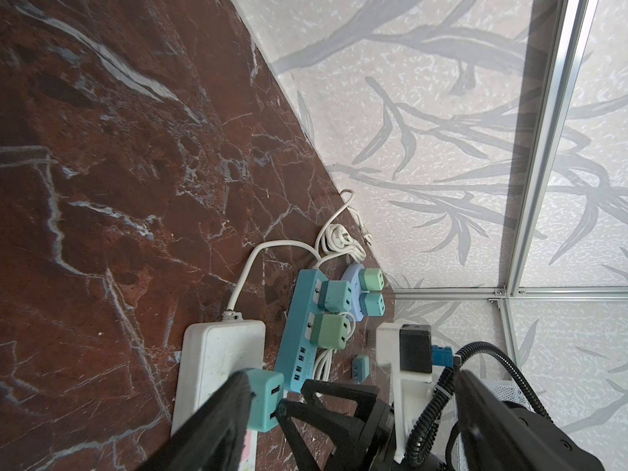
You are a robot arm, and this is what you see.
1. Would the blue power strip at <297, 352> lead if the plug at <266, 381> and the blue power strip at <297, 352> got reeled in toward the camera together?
no
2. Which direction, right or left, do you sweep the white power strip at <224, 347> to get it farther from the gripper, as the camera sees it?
left
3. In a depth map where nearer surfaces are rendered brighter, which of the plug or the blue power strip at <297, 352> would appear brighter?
the plug
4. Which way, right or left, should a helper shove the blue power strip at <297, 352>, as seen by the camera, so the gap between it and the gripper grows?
left
